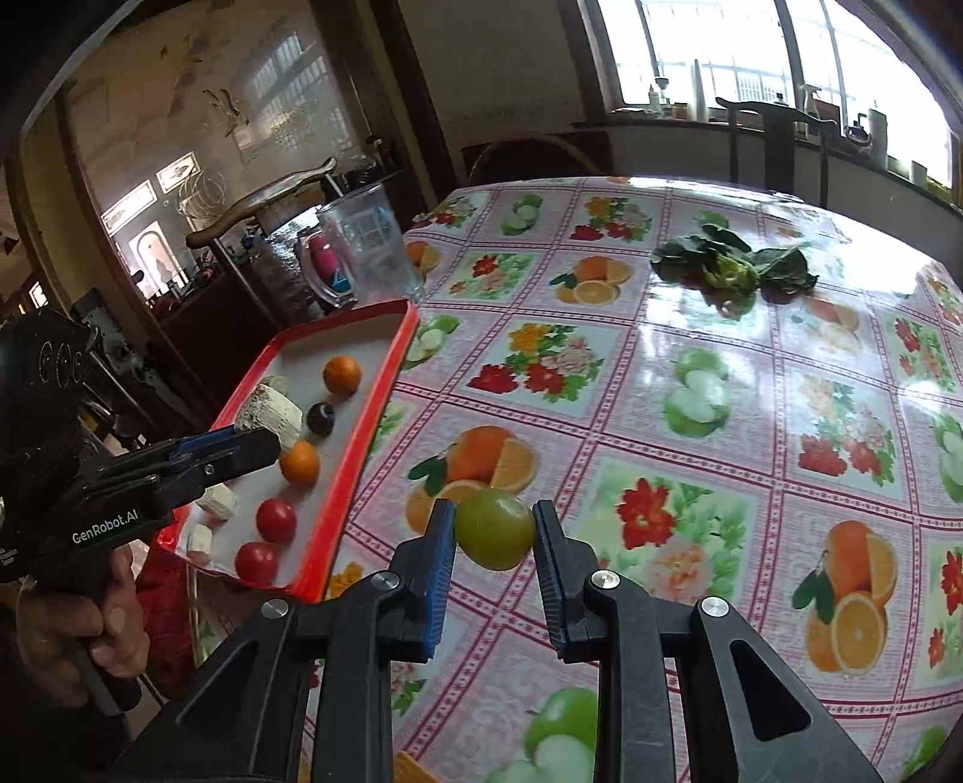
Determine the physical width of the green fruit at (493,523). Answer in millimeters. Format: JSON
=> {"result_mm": 26}
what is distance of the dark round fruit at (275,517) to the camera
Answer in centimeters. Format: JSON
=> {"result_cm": 21.0}
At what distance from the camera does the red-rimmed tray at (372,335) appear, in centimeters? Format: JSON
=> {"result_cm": 37.6}
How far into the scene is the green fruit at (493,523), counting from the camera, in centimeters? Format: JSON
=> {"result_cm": 10.5}
